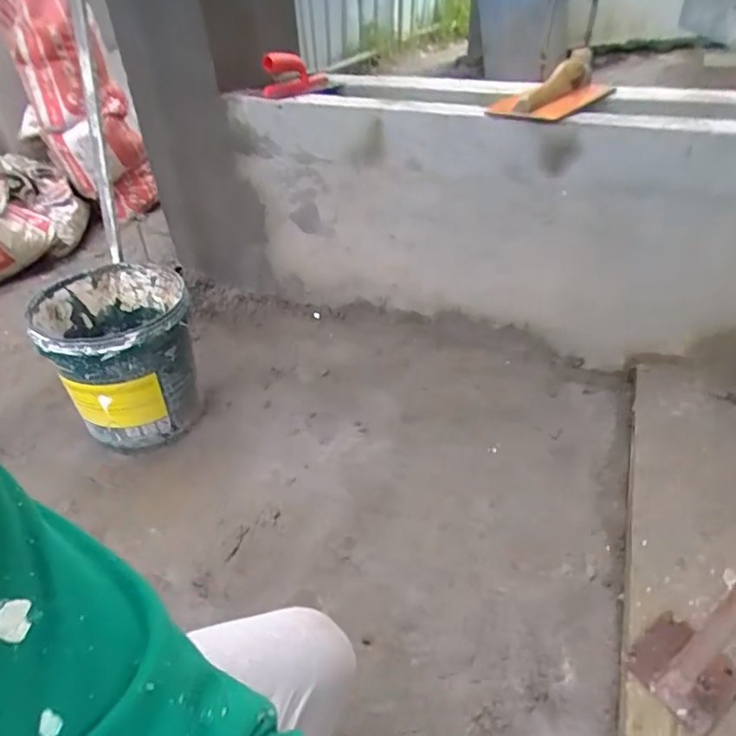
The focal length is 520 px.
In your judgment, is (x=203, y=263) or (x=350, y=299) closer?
(x=350, y=299)

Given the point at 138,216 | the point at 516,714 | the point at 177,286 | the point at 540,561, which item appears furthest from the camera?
the point at 138,216

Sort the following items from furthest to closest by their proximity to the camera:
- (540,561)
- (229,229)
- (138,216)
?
(138,216) → (229,229) → (540,561)

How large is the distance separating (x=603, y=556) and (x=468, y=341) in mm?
628

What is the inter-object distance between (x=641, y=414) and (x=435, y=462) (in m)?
0.45

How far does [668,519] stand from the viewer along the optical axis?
2.958 feet

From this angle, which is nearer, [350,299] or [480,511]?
[480,511]

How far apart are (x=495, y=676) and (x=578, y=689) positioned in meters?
0.12

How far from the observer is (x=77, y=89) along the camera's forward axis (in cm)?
165.9

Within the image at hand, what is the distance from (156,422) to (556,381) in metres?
0.94

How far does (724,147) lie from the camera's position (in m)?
0.93

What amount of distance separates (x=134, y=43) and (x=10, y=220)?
2.415 ft

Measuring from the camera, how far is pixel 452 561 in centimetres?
93.6

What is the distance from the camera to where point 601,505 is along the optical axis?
999 millimetres

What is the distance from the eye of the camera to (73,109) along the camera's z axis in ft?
5.60

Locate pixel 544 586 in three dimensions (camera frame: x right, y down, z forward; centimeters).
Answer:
(30.4, 37.7, 89.6)

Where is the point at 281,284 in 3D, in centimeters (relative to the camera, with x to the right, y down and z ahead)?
(-25.7, -24.9, 155.2)

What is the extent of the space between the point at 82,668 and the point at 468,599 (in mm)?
781

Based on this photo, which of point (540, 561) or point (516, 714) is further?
point (540, 561)

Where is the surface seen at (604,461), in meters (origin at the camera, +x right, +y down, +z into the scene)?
(0.489, 0.192, 1.074)

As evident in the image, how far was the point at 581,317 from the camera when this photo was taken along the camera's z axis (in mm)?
1239

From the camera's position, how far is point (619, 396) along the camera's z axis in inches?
48.23

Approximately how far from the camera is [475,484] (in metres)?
1.06
